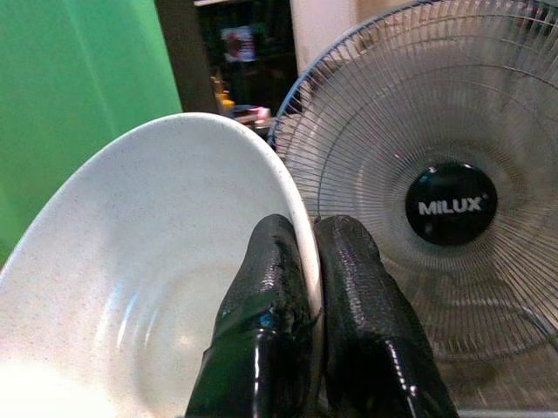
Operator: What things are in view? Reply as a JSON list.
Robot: ["white bowl", "fan", "black gripper fingers", "green surface"]
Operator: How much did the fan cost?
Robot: Can't tell from the photo.
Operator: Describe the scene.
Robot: A gripper with two black fingers is holding a white bowl by its rim. To the right is a fan with a wire guard and a black center cap. A green surface is at the left, with a dark, cluttered area in the background.
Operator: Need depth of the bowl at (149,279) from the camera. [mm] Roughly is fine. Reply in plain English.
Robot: The bowl at (149,279) sits 163 mm from the camera.
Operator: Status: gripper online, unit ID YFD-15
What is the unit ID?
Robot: The unit ID is YFD-15.
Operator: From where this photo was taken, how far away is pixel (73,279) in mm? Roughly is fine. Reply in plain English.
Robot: The picture puts pixel (73,279) at a depth of 161 mm.
